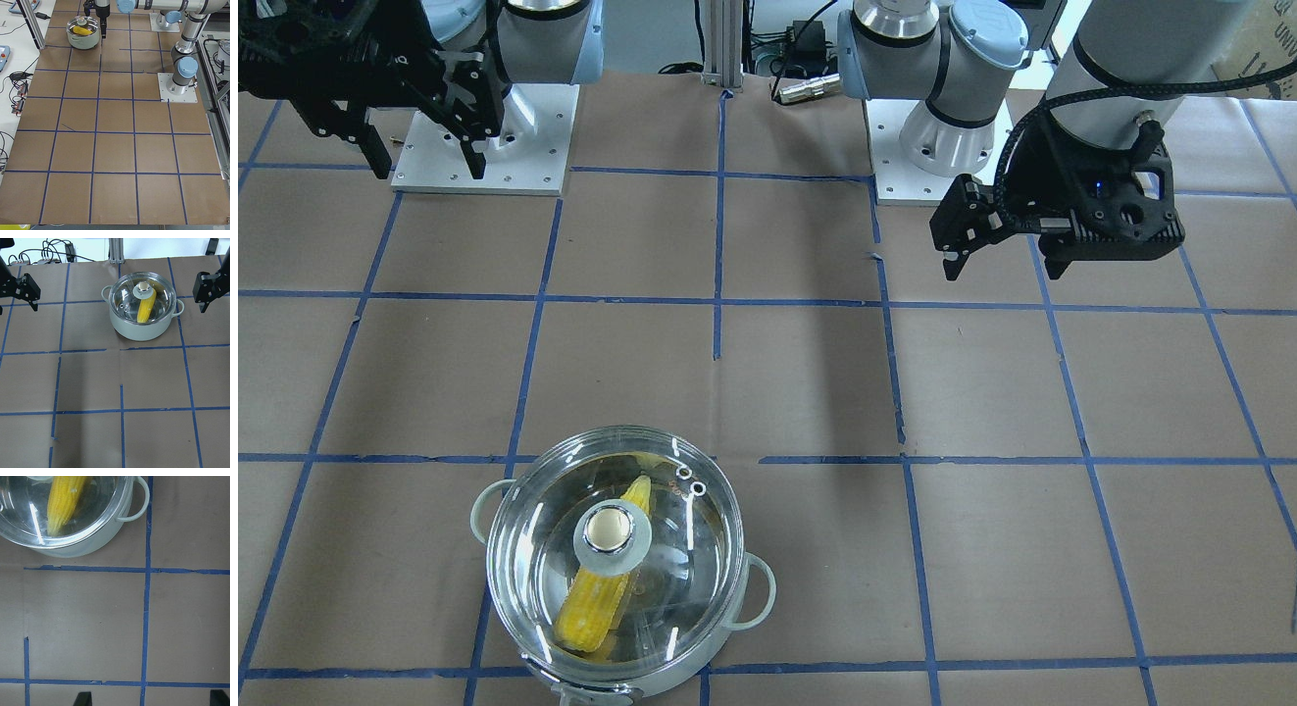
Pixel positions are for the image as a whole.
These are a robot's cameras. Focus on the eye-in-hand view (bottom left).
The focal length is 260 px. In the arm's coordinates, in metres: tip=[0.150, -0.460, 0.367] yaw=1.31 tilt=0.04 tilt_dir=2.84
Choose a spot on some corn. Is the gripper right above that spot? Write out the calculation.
Corn: pixel (66, 498)
Spot straight below the gripper: (137, 627)
Error right in the picture ≈ -0.113 m
Error up in the picture ≈ 0.222 m
Picture right, in the arm's axes = (cos(yaw), sin(yaw)) = (cos(1.31), sin(1.31)) = (0.258, 0.966)
Picture up, in the arm's axes = (-sin(yaw), cos(yaw)) = (-0.966, 0.258)
Move = error right × picture right + error up × picture up = -0.113 × (0.258, 0.966) + 0.222 × (-0.966, 0.258) = (-0.244, -0.052) m
New position = tip + move = (0.150, -0.460) + (-0.244, -0.052) = (-0.094, -0.512) m
Distance to move = √((-0.244)² + (-0.052)²) = 0.249 m
Lined up (within 0.02 m)? 0.249 ≥ 0.02, so no
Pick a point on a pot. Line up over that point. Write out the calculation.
Pot: pixel (114, 531)
Spot straight below the gripper: (137, 627)
Error right in the picture ≈ -0.040 m
Error up in the picture ≈ 0.177 m
Picture right, in the arm's axes = (cos(yaw), sin(yaw)) = (cos(1.31), sin(1.31)) = (0.258, 0.966)
Picture up, in the arm's axes = (-sin(yaw), cos(yaw)) = (-0.966, 0.258)
Move = error right × picture right + error up × picture up = -0.040 × (0.258, 0.966) + 0.177 × (-0.966, 0.258) = (-0.181, 0.007) m
New position = tip + move = (0.150, -0.460) + (-0.181, 0.007) = (-0.031, -0.453) m
Distance to move = √((-0.181)² + 0.007²) = 0.181 m
Lined up to begin with (within 0.02 m)? 0.181 ≥ 0.02, so no
